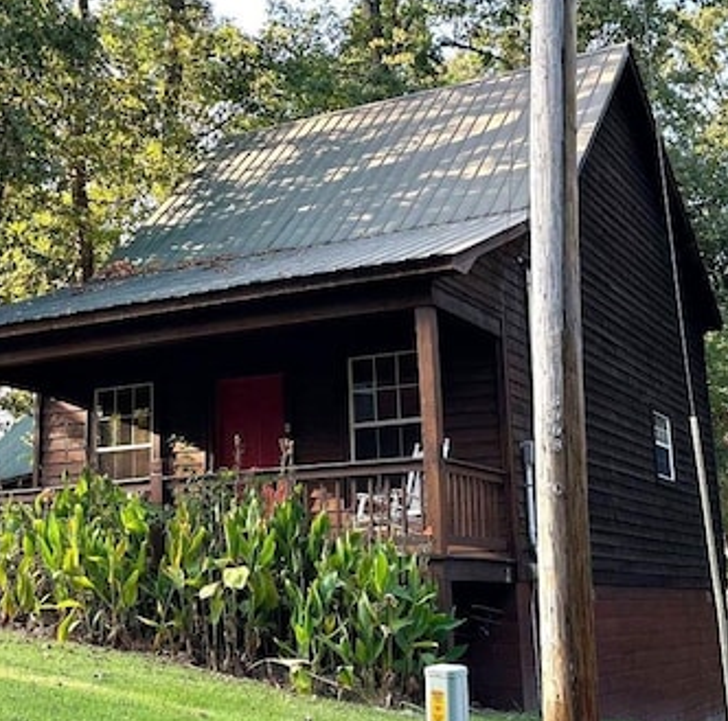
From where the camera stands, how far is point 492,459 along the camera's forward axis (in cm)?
1309

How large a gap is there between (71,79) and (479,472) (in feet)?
33.0

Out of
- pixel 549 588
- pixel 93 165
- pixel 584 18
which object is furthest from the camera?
pixel 584 18

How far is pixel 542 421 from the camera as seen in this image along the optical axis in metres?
6.17

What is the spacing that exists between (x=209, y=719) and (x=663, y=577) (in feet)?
31.9

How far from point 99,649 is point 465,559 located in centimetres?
346

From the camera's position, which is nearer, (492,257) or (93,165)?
(492,257)

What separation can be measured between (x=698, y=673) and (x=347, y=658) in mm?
8563

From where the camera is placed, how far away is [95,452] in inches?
619

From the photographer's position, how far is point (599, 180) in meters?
16.1

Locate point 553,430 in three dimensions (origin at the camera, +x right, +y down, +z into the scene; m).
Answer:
(0.92, 0.34, 6.14)

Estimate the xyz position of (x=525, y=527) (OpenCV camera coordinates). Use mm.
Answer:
(1601, 1666, 12656)

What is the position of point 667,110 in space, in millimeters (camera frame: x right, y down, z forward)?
(6371, -5295, 26425)

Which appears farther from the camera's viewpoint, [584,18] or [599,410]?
[584,18]

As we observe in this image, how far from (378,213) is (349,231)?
1.52 ft

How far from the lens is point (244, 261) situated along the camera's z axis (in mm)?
14446

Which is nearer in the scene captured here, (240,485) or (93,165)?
(240,485)

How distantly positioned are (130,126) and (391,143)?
633 cm

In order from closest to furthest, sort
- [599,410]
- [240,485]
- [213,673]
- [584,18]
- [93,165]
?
[213,673], [240,485], [599,410], [93,165], [584,18]

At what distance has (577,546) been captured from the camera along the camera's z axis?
6.05 m

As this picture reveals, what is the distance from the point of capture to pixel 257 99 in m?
25.0

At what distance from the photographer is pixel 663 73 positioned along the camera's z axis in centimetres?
2818

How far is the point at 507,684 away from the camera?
1225cm
